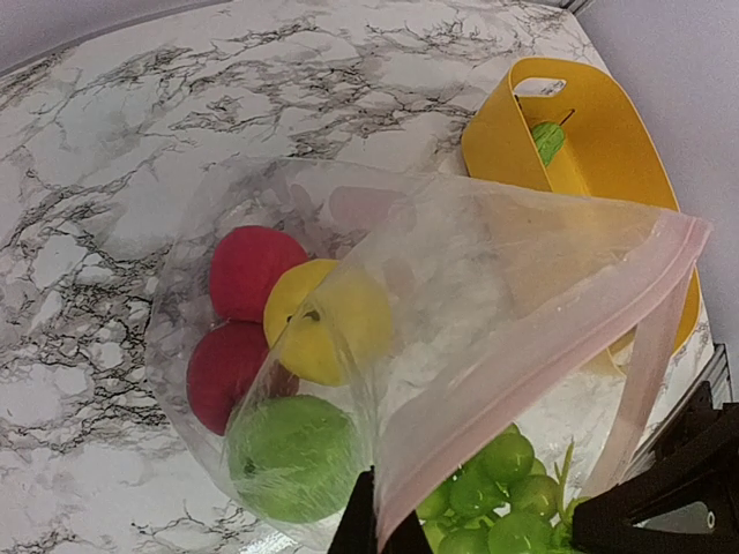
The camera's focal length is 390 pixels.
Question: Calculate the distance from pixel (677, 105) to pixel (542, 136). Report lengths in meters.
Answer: 0.377 m

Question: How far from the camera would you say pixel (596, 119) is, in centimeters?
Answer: 39.5 cm

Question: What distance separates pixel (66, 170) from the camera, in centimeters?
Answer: 26.8 cm

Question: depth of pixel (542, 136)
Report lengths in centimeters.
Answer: 39.1 cm

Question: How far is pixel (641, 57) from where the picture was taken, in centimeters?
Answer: 50.7 cm

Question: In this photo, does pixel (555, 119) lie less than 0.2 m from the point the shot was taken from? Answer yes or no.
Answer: no

